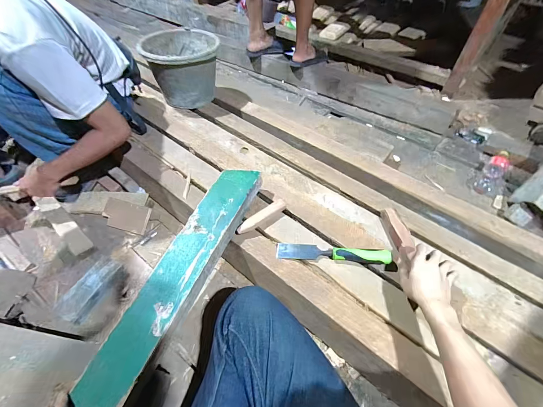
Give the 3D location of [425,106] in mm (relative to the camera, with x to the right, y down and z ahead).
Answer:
(648, -410, 1133)

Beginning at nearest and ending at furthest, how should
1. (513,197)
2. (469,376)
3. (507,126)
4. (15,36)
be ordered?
(469,376)
(15,36)
(513,197)
(507,126)

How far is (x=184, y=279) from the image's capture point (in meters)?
0.558

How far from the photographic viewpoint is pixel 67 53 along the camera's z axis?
23.77 inches

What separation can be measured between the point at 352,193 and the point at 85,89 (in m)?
0.746

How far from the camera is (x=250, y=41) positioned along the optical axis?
1410 mm

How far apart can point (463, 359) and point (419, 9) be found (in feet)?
7.352

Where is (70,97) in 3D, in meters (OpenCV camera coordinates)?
(-0.467, -0.246, 0.625)

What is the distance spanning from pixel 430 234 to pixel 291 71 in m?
1.110

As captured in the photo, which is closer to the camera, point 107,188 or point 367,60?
point 107,188

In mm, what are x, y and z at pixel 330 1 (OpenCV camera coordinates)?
(460, -1588, 2117)

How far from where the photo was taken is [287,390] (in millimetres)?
434

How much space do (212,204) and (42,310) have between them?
53.5 cm

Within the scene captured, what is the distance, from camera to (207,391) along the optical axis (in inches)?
18.64

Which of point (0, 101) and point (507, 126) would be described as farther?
point (507, 126)

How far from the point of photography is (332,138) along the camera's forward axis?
98.5 cm

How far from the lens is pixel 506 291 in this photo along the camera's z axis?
597mm

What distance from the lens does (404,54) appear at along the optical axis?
147.8 cm

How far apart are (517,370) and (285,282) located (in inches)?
18.23

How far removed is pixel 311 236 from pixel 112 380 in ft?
1.594

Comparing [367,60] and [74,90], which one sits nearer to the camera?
[74,90]

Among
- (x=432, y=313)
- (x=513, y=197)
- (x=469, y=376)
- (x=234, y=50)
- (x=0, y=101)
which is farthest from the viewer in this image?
(x=234, y=50)

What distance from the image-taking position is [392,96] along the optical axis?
1.180 m
